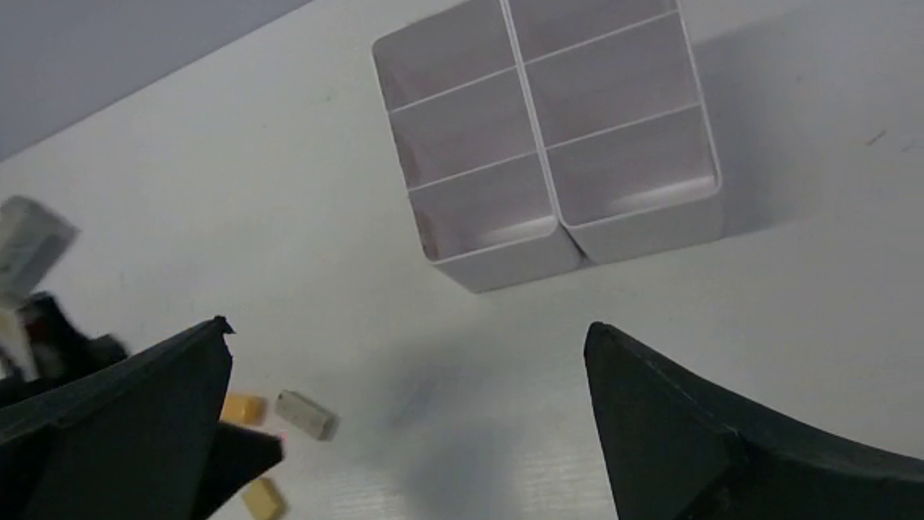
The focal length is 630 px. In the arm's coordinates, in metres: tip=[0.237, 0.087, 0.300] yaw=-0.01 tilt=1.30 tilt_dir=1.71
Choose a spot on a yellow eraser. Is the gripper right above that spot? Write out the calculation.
Yellow eraser: pixel (261, 495)
Going straight down, the gripper lands at: (639, 451)
Error right in the image ≈ -0.285 m
Error up in the image ≈ -0.023 m
Image right, in the arm's axes = (cos(yaw), sin(yaw)) = (cos(-0.01), sin(-0.01)) = (1.000, -0.010)
Image up, in the arm's axes = (-sin(yaw), cos(yaw)) = (0.010, 1.000)
Move = error right × image right + error up × image up = -0.285 × (1.000, -0.010) + (-0.023) × (0.010, 1.000) = (-0.285, -0.020) m
New position = tip + move = (0.237, 0.087) + (-0.285, -0.020) = (-0.048, 0.067) m
Distance to move = √((-0.285)² + (-0.020)²) = 0.286 m
Lined up (within 0.02 m)? 0.286 ≥ 0.02, so no
